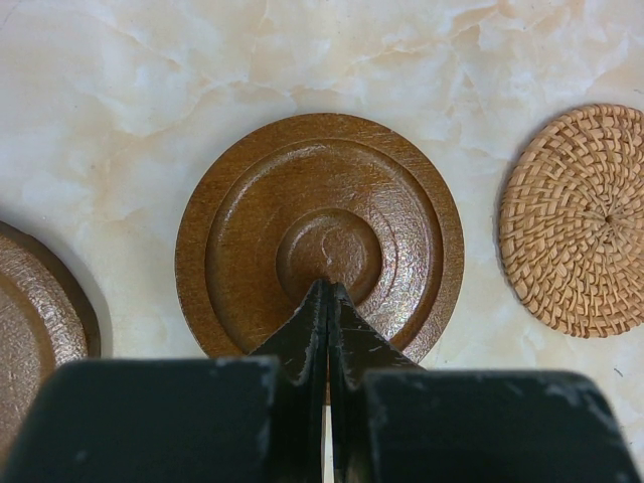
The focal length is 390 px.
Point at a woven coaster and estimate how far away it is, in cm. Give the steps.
Location: (579, 222)
Edge pixels: (571, 111), (571, 334)
Size in pixels = 334 - 111 = 223 px
Real size: about 10.0 cm
Depth = focal length * real size / size in pixels = 390 * 10.0 / 223 = 17.5 cm
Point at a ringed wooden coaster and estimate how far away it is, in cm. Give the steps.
Location: (320, 236)
Edge pixels: (178, 232), (461, 239)
Size in pixels = sqrt((461 - 178)^2 + (239 - 232)^2) = 283 px
Real size: about 10.7 cm
Depth = focal length * real size / size in pixels = 390 * 10.7 / 283 = 14.7 cm
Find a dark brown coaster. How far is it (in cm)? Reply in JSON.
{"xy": [35, 333], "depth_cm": 12.9}
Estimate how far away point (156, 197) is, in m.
0.14
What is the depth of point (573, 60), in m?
0.17
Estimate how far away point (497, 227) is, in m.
0.17
